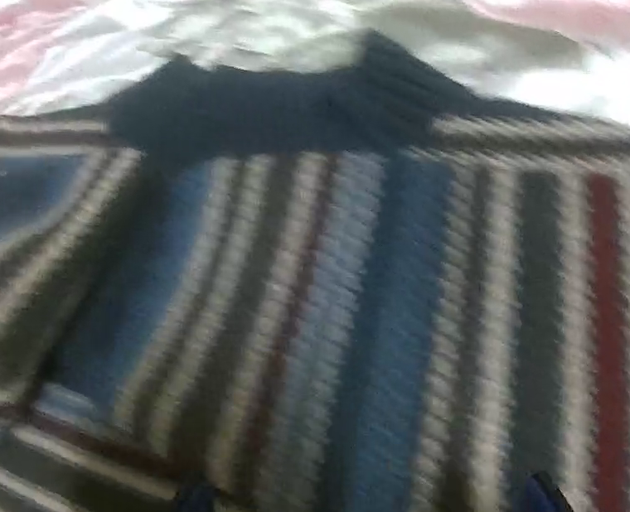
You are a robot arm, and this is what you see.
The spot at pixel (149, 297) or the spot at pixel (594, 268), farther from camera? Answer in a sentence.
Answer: The spot at pixel (149, 297) is the more distant one.
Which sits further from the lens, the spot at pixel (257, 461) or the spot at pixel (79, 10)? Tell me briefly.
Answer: The spot at pixel (79, 10), I'd say.
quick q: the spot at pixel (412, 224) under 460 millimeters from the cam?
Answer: yes
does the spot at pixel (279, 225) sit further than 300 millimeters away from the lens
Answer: no
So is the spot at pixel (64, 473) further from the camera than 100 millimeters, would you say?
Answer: yes
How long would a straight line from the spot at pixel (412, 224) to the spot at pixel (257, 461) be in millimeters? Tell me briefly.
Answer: 103 millimeters
